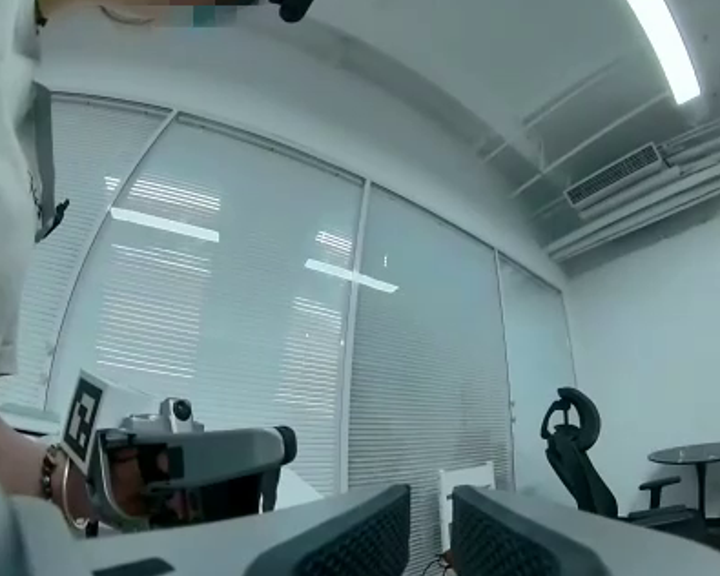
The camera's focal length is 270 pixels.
Given the spot at pixel (339, 398) and the spot at pixel (396, 175), return the one closer to the camera.
[a] the spot at pixel (339, 398)
[b] the spot at pixel (396, 175)
a
Given the spot at pixel (327, 491) and the spot at pixel (429, 347), return the one closer to the camera.
[a] the spot at pixel (429, 347)
[b] the spot at pixel (327, 491)
b
Estimate how far from the lens the spot at pixel (651, 440) is.
[a] 1.17 m
[b] 0.58 m
a
the depth at the spot at pixel (553, 493)?
[a] 0.45 m
[b] 1.27 m
[c] 0.76 m
b
Depth of the spot at pixel (416, 396) from the viewer?
[a] 1.21 m
[b] 0.66 m
[c] 0.20 m
[d] 0.36 m
a
